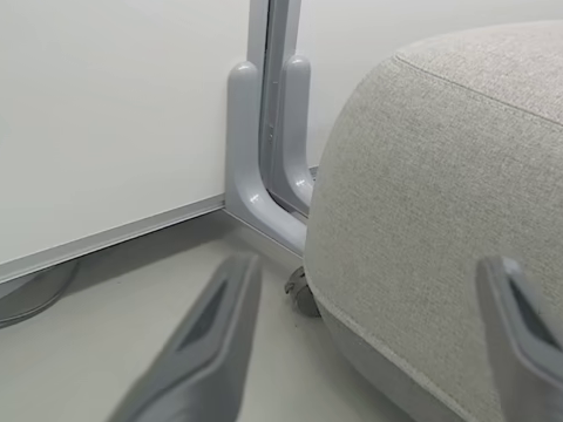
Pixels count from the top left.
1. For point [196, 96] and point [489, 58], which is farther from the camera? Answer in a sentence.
Checking point [196, 96] against point [489, 58], the farther from the camera turns out to be point [196, 96].
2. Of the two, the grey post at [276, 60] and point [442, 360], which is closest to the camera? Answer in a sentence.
Of the grey post at [276, 60] and point [442, 360], the shallower in depth is point [442, 360].
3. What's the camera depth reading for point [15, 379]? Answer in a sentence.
From the viewpoint of this photo, point [15, 379] is 56.1 centimeters away.
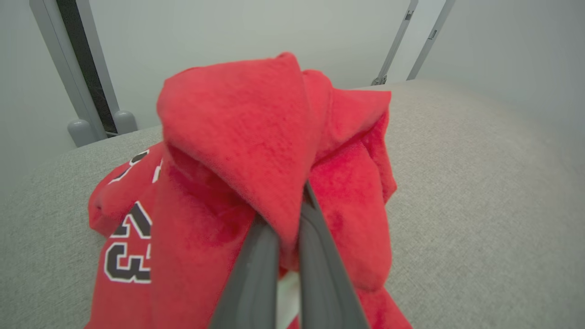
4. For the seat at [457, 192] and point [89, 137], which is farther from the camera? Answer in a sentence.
Checking the seat at [457, 192] against point [89, 137], the farther from the camera turns out to be point [89, 137].
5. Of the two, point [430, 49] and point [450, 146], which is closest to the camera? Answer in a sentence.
Of point [430, 49] and point [450, 146], the shallower in depth is point [450, 146].
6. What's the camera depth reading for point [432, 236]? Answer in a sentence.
From the viewpoint of this photo, point [432, 236] is 20.4 centimeters away.
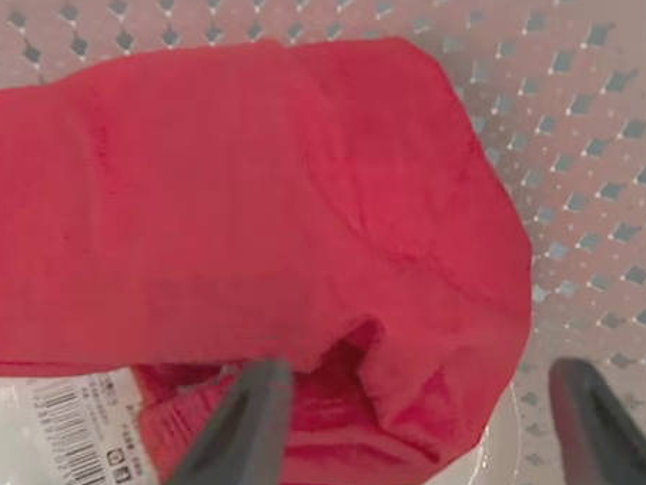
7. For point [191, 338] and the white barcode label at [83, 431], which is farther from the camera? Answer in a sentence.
Checking point [191, 338] against the white barcode label at [83, 431], the farther from the camera turns out to be the white barcode label at [83, 431].
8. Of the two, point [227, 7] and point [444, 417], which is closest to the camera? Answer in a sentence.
Of point [227, 7] and point [444, 417], the shallower in depth is point [444, 417].
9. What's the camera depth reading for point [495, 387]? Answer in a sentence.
From the viewpoint of this photo, point [495, 387] is 18.6 centimeters away.
